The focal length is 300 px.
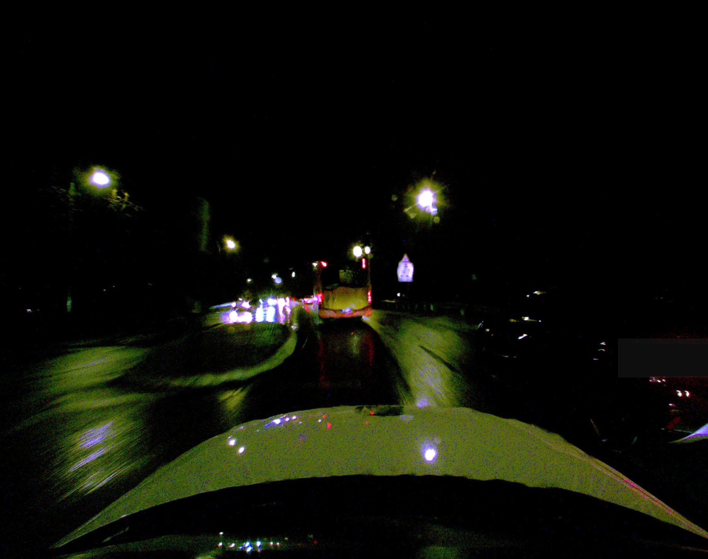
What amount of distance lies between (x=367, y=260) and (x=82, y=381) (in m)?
10.2

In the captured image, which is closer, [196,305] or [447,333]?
[196,305]

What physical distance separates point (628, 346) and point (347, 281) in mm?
11520

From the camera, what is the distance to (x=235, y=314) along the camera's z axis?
6.49m

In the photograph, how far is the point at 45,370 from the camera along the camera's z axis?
22.2 ft

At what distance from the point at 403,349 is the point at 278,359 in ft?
10.2

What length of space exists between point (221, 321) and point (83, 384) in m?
2.39

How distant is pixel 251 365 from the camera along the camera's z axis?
19.4 feet

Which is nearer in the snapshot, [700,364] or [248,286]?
[700,364]

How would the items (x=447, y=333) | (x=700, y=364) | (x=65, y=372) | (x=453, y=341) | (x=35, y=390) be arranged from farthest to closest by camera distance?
(x=447, y=333) > (x=453, y=341) > (x=65, y=372) > (x=35, y=390) > (x=700, y=364)

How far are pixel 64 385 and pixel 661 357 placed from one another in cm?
825

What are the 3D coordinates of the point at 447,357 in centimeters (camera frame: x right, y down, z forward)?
(211, 173, 655)

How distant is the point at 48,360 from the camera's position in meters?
7.79

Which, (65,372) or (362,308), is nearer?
(65,372)

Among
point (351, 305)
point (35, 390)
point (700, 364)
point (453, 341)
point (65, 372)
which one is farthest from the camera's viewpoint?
point (351, 305)

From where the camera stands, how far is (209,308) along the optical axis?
6.34 metres

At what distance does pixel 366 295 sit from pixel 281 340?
561 cm

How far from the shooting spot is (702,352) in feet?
6.37

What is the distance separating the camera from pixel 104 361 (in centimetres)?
754

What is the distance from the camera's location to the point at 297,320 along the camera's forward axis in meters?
17.8

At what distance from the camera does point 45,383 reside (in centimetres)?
553

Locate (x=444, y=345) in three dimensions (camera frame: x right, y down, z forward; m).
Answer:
(2.46, 1.78, 7.93)

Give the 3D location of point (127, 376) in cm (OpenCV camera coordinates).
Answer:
(-420, 180, 586)
